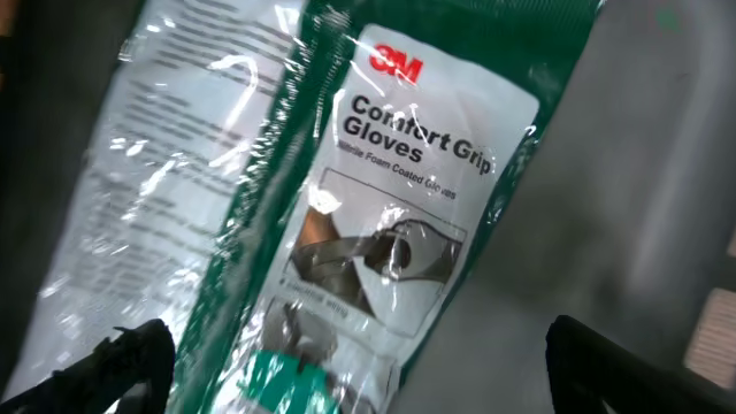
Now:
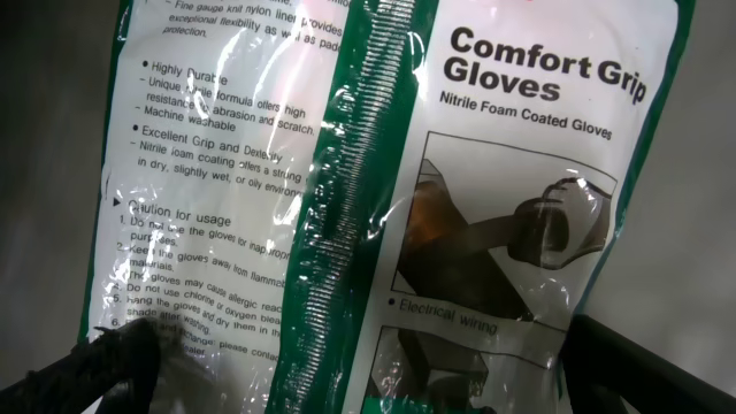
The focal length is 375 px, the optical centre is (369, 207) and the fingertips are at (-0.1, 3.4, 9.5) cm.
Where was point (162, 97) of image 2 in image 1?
[141, 108]
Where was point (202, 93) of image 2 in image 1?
[170, 111]
